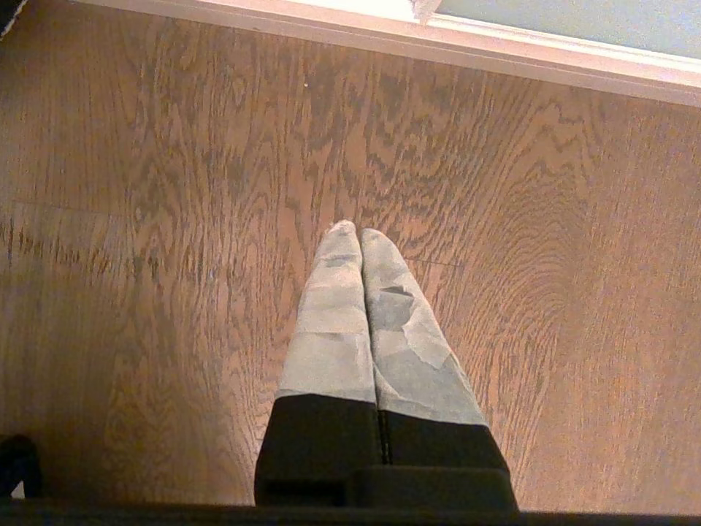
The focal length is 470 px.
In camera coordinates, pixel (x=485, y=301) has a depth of 581 mm.
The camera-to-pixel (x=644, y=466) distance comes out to 640 mm.
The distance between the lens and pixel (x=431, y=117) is 539 mm.
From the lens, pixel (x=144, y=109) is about 502 mm away.
